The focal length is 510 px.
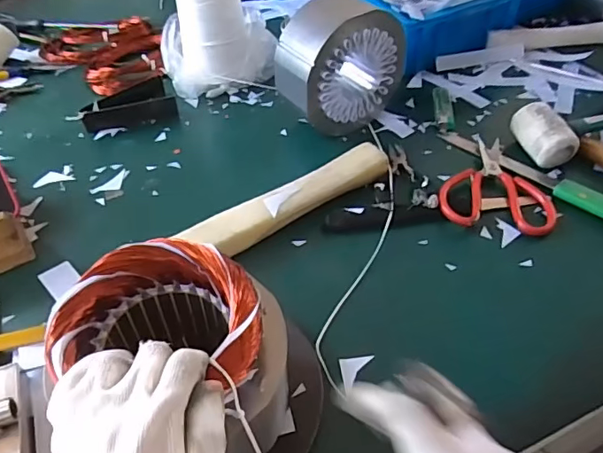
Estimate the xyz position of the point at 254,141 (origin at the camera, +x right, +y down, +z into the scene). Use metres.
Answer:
(-0.061, -0.110, 0.657)

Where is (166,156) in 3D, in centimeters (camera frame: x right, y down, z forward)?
(-17.4, -8.9, 64.1)

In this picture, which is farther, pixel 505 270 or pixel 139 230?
pixel 139 230

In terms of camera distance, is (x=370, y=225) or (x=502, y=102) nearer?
(x=370, y=225)

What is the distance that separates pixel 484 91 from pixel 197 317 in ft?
1.717

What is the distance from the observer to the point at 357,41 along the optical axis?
1.892ft

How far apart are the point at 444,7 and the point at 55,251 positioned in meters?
0.575

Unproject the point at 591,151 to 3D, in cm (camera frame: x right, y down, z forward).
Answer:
(32.3, -8.3, 59.2)

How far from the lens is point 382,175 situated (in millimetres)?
570

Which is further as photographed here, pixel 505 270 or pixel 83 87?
pixel 83 87

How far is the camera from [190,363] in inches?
9.92

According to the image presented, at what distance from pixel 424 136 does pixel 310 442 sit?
1.354ft

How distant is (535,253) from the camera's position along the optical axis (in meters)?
0.511

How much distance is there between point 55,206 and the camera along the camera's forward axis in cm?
58.1

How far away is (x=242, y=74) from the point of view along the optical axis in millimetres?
732

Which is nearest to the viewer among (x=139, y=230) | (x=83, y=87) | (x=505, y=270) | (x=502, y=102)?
(x=505, y=270)

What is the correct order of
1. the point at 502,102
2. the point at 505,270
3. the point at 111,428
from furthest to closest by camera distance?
1. the point at 502,102
2. the point at 505,270
3. the point at 111,428

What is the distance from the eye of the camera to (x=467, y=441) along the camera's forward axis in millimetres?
247

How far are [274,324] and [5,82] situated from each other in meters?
0.691

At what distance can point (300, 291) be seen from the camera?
0.491 meters

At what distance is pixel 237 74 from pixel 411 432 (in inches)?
23.42

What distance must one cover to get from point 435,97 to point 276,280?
1.161 feet

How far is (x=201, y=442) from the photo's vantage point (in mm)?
237
